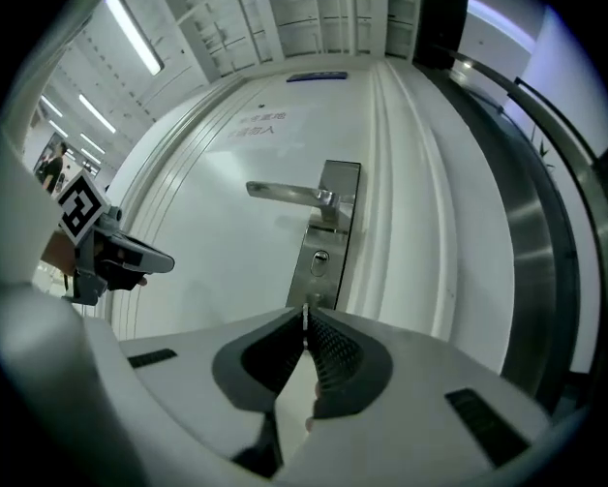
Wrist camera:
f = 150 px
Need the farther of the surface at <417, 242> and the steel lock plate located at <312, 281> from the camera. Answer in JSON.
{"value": "steel lock plate located at <312, 281>"}
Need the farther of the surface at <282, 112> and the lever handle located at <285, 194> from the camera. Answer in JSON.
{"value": "surface at <282, 112>"}
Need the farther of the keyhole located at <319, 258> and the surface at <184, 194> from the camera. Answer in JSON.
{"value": "surface at <184, 194>"}
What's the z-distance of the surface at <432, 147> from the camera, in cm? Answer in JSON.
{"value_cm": 18.0}
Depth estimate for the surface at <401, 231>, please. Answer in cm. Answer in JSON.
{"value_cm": 17.3}
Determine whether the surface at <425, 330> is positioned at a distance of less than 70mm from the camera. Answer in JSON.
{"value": false}
